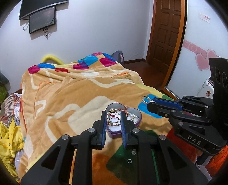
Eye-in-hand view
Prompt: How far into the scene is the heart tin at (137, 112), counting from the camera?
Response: 0.234 m.

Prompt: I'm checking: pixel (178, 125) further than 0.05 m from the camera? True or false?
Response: True.

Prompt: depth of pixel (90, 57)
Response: 0.673 m.

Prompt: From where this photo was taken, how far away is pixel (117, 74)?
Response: 0.523 m.

